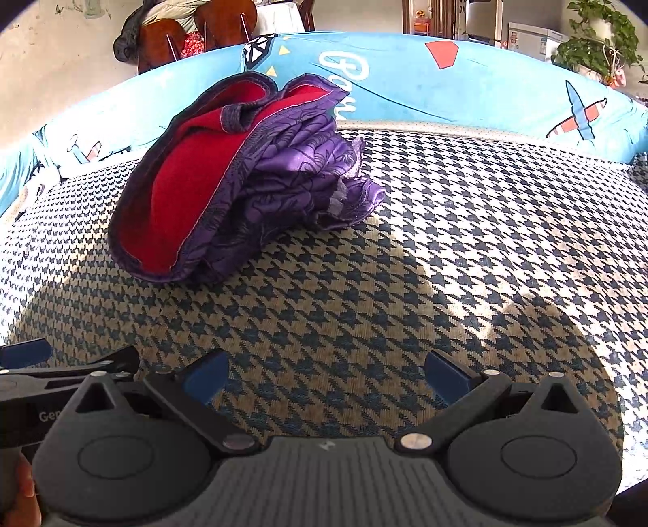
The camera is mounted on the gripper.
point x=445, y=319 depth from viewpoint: 8.8 inches
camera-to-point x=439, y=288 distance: 9.6 inches
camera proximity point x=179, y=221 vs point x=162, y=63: point x=179, y=221
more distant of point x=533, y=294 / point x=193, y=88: point x=193, y=88
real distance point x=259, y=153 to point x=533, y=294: 10.8 inches
